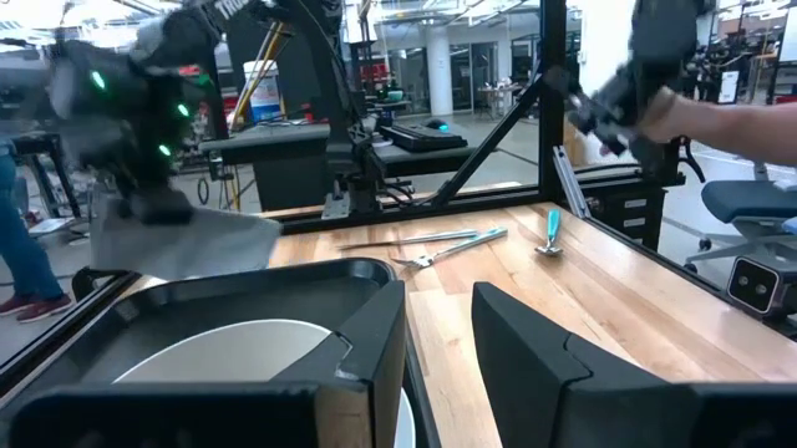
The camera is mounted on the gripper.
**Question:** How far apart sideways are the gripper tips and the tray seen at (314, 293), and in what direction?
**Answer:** 12 centimetres to the left

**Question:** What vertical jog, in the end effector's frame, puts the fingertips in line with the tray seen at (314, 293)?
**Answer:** 20 centimetres down

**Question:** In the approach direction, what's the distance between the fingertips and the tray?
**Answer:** 36 centimetres

